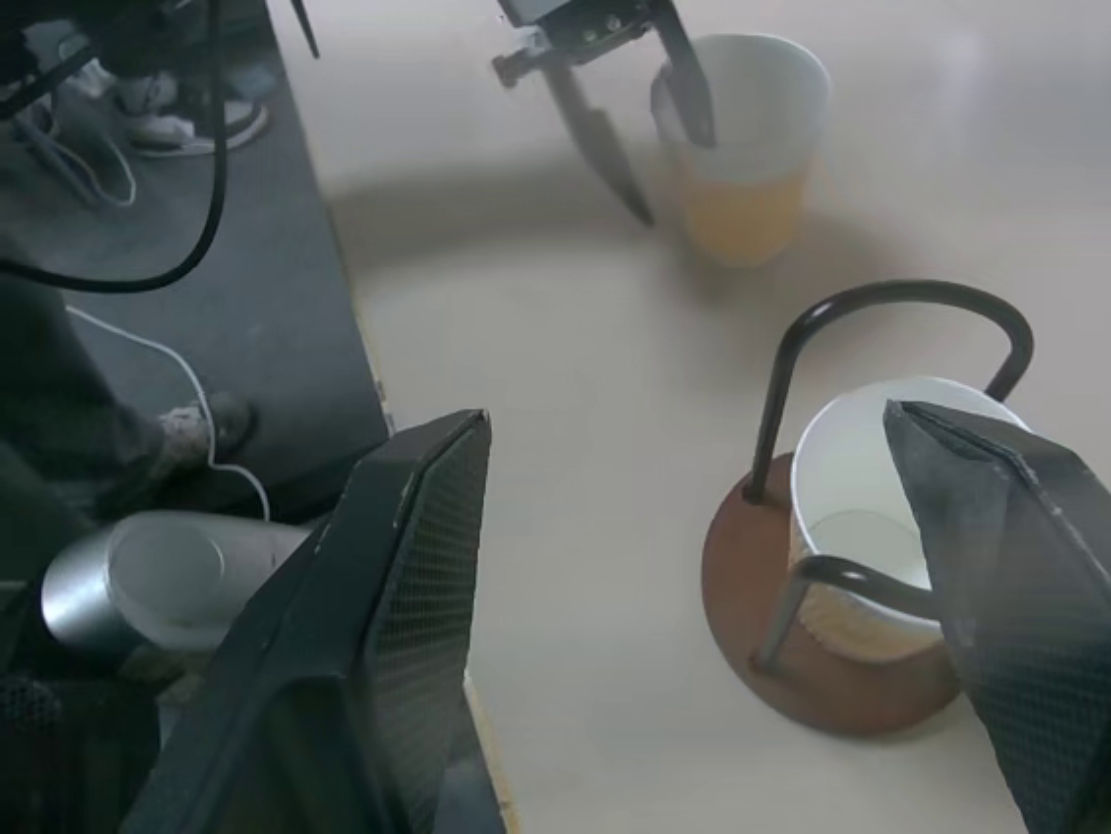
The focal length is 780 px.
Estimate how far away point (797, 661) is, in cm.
27.0
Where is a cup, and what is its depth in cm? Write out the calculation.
Location: (732, 215)
Endpoints: (701, 249), (756, 33)
Apparent size = sqrt((756 - 701)^2 + (249 - 33)^2) = 223 px
True size ≈ 9.5 cm
Depth = focal length * true size / apparent size = 780 * 9.5 / 223 = 33.2 cm
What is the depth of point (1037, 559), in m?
0.070
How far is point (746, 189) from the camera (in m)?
0.323
